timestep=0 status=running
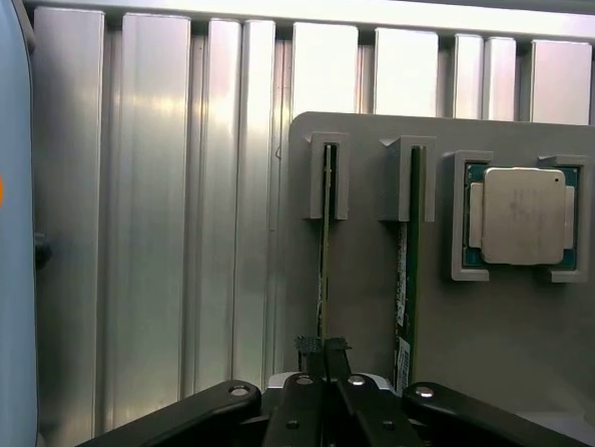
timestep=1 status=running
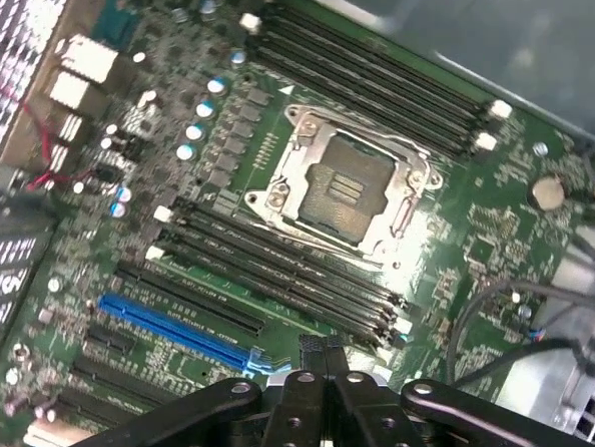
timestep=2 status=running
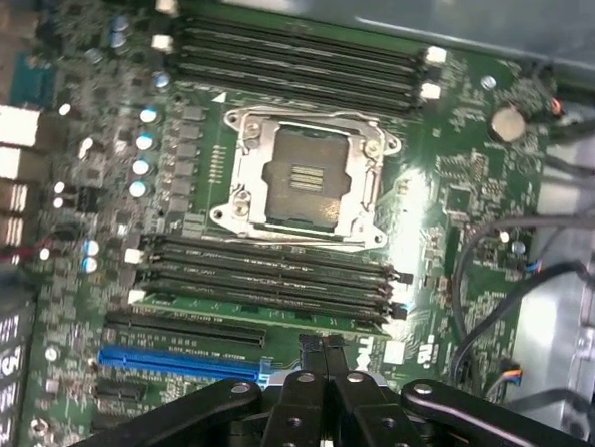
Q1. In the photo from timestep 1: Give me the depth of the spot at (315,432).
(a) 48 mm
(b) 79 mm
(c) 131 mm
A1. b

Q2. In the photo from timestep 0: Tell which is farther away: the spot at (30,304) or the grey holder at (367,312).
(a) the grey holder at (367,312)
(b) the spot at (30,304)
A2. a

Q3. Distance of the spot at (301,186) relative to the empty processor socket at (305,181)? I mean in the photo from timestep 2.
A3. 4 mm

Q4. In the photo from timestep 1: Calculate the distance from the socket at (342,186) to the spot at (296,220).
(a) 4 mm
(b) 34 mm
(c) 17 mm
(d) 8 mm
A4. b

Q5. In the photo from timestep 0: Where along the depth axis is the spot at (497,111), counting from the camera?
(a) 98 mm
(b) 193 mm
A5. b

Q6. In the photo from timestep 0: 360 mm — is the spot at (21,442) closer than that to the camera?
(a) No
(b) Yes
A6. b

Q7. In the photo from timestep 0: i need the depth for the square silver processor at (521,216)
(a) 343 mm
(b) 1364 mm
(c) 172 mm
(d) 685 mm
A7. c

